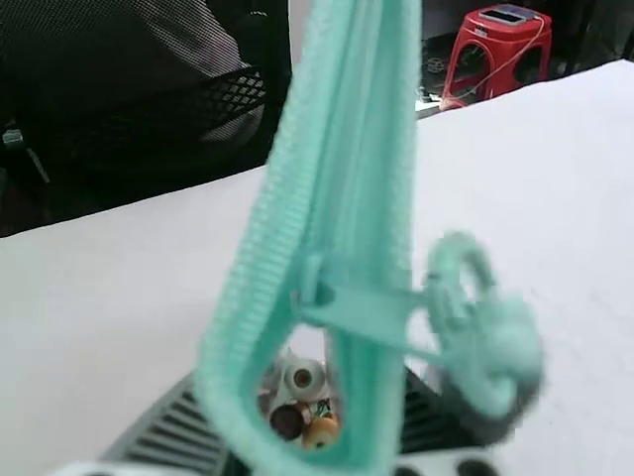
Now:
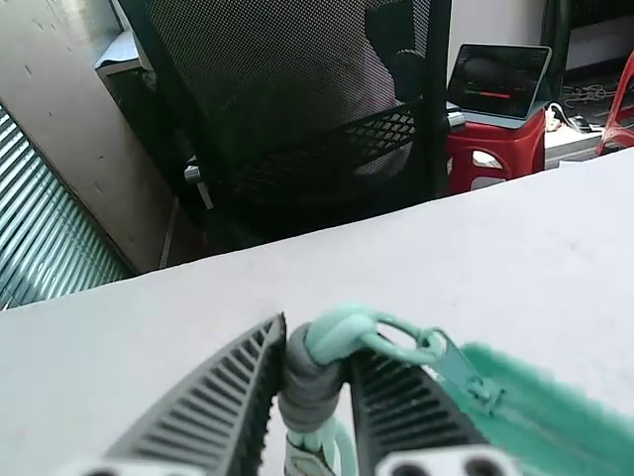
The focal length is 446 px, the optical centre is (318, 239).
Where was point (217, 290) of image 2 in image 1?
[40, 266]
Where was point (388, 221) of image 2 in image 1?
[226, 183]
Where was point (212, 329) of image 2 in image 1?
[35, 308]
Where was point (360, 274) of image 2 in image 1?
[196, 236]
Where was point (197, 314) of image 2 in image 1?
[17, 294]
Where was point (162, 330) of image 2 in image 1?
out of view
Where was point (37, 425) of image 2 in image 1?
out of view
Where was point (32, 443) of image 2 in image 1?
out of view
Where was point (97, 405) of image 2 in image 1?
out of view
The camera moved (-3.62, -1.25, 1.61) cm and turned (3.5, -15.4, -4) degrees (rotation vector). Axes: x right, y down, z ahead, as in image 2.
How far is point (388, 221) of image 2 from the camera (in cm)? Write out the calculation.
In image 1: (226, 183)
Lens distortion: small
With the camera's turn undone = (226, 183) rotated by (-3.5, 15.4, 4) degrees = (350, 209)
Parallax in x = 350 - 388 = -38 px
Pixels from centre = 350 - 318 = 32 px
Depth = (focal length * move right - pixels from centre * move ahead) / parallax = (446 * (-3.62) - 32 * 1.61) / (-38) = (-1614.52 - 51.52) / (-38) = -1666.04 / (-38) = 43.8 cm
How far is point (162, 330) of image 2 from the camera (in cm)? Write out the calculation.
In image 1: out of view, so can't triangulate
Depth by eye ≈ 40.9 cm
